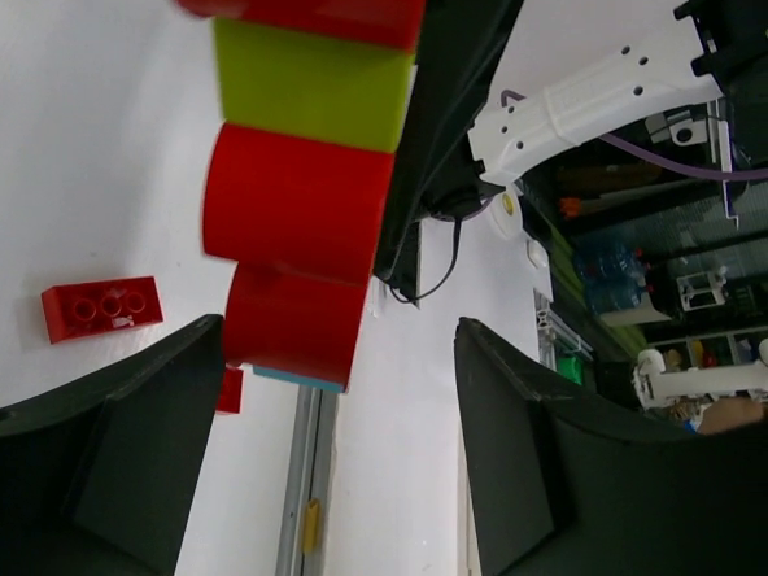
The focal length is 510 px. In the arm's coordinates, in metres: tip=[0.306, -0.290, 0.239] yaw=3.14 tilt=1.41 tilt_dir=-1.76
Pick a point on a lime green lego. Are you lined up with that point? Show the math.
Lime green lego: pixel (291, 83)
Spot straight below the gripper: (46, 414)
Gap right in the image ≈ -0.061 m, after correcting for the viewing angle (in raw pixels, the point is right of the landing spot)
Gap up in the image ≈ 0.016 m
Image right, in the arm's axes = (cos(yaw), sin(yaw)) = (cos(3.14), sin(3.14)) = (-1.000, 0.002)
Image up, in the arm's axes = (-sin(yaw), cos(yaw)) = (-0.002, -1.000)
Move = gap right · image right + gap up · image up = -0.061 · (-1.000, 0.002) + 0.016 · (-0.002, -1.000) = (0.061, -0.016) m
Target = tip + move = (0.306, -0.290) + (0.061, -0.016) = (0.367, -0.306) m
Length of the move = √(0.061² + (-0.016)²) = 0.063 m
Lined up (within 0.02 m)? 0.063 ≥ 0.02, so no
